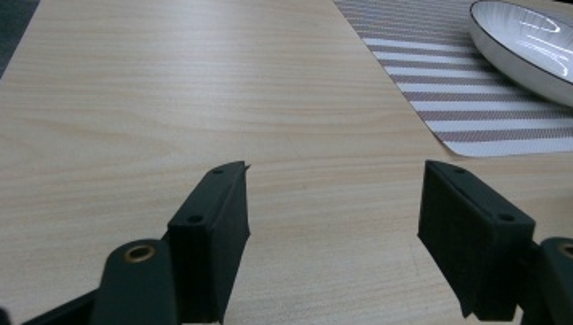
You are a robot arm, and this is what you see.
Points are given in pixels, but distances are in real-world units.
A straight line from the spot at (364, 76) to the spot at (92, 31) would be 0.190 metres long.
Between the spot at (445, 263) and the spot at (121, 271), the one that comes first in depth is the spot at (121, 271).
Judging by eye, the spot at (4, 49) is 1.167 metres from the camera.
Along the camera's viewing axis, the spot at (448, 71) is 0.306 metres out.
